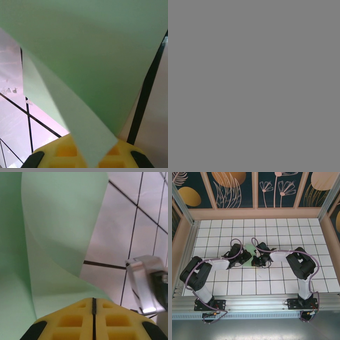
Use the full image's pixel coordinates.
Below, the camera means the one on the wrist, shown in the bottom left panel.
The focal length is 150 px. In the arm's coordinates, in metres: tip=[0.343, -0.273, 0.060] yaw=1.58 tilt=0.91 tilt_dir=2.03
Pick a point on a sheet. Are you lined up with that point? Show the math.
Sheet: pixel (49, 236)
Going straight down, the gripper lands at: (49, 286)
Offset right in the image ≈ 0.001 m
Offset up in the image ≈ 0.043 m
Image right, in the arm's axes = (cos(yaw), sin(yaw)) = (cos(1.58), sin(1.58)) = (-0.009, 1.000)
Image up, in the arm's axes = (-sin(yaw), cos(yaw)) = (-1.000, -0.009)
Move = offset right × image right + offset up × image up = 0.001 × (-0.009, 1.000) + 0.043 × (-1.000, -0.009) = (-0.043, 0.001) m
Goal = tip + move = (0.343, -0.273) + (-0.043, 0.001) = (0.300, -0.272) m
Length of the move = √((-0.043)² + 0.001²) = 0.043 m
Lined up (within 0.02 m)? 0.043 ≥ 0.02, so no
